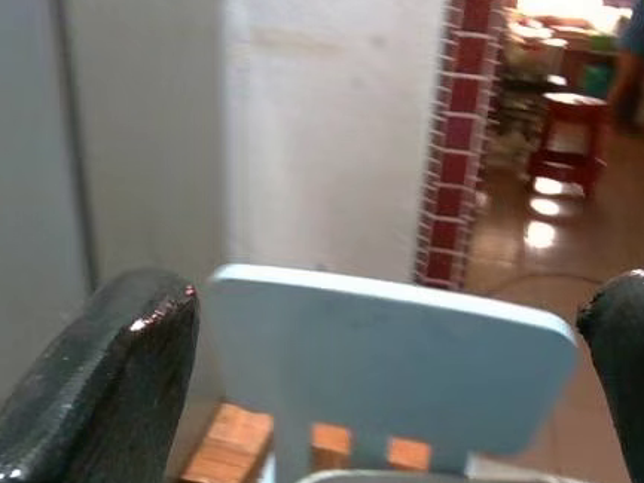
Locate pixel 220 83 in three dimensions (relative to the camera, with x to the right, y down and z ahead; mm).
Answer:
(-150, -235, 916)

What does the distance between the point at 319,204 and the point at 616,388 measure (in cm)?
87.2

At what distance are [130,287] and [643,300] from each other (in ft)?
0.249

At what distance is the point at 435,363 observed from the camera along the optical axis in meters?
0.597

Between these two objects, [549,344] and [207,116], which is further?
[207,116]

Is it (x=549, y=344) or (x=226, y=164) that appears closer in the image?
(x=549, y=344)

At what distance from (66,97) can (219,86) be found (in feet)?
1.219

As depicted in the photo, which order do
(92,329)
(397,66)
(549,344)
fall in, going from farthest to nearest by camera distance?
1. (397,66)
2. (549,344)
3. (92,329)

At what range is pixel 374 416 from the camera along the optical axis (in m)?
0.658

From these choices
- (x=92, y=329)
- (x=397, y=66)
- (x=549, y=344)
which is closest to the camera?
(x=92, y=329)

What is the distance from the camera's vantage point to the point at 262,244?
1006mm

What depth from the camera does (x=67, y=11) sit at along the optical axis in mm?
553

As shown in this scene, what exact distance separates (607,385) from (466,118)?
79.5 cm

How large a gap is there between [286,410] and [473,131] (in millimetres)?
464

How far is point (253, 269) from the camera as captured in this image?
2.016 ft

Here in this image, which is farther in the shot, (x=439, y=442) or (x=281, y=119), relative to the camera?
(x=281, y=119)

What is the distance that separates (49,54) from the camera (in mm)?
538

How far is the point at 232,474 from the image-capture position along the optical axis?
927 mm

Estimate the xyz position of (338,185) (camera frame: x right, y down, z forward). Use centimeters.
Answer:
(2.6, -8.7, 94.1)

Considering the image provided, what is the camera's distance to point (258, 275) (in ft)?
1.984

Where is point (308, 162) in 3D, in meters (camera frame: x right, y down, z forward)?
(-0.020, -0.122, 0.942)

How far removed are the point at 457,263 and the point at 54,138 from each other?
581 millimetres

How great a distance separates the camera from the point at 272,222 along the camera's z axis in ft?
3.241
